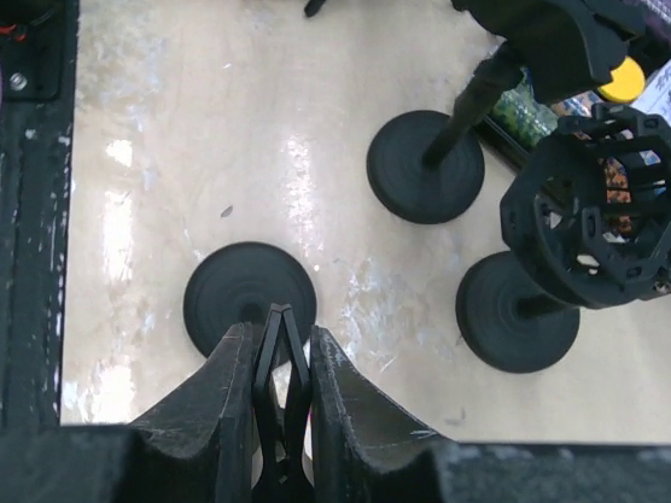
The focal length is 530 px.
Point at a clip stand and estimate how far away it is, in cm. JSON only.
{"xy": [604, 252], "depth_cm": 24.9}
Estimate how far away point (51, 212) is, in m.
0.464
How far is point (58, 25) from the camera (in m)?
0.495
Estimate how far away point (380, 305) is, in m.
0.468
